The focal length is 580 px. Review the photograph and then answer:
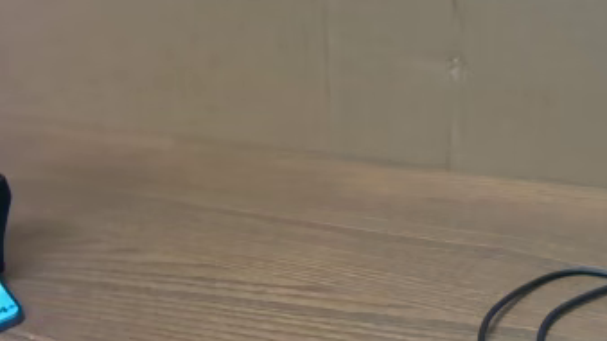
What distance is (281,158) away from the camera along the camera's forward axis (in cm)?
72.0

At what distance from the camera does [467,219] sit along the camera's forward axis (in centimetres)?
53.6

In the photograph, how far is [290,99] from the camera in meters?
0.718

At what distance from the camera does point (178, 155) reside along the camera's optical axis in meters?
0.761

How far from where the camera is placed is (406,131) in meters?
0.658

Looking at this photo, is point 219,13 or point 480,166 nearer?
point 480,166

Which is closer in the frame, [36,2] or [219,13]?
[219,13]

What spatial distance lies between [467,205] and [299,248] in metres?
0.176

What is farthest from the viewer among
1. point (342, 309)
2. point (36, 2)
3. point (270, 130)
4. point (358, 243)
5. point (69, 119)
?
point (69, 119)

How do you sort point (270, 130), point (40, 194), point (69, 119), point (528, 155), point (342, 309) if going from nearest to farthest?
point (342, 309) < point (528, 155) < point (40, 194) < point (270, 130) < point (69, 119)

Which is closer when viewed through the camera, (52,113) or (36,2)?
(36,2)

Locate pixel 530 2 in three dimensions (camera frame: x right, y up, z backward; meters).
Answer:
(0.221, 0.164, -0.546)

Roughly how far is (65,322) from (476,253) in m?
0.323

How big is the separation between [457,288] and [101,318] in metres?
0.266

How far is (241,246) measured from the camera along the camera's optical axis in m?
0.530

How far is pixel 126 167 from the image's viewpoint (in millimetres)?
735

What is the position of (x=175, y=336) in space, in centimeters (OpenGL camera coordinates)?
(-8.8, -11.6, -42.0)

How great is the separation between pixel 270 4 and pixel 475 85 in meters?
0.254

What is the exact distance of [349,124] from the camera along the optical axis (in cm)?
69.1

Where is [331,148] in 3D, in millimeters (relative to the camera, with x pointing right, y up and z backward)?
(36, 27, -714)

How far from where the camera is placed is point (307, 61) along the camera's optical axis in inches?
27.07

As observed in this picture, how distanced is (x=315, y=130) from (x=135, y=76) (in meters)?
0.270

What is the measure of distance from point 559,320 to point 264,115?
17.90 inches
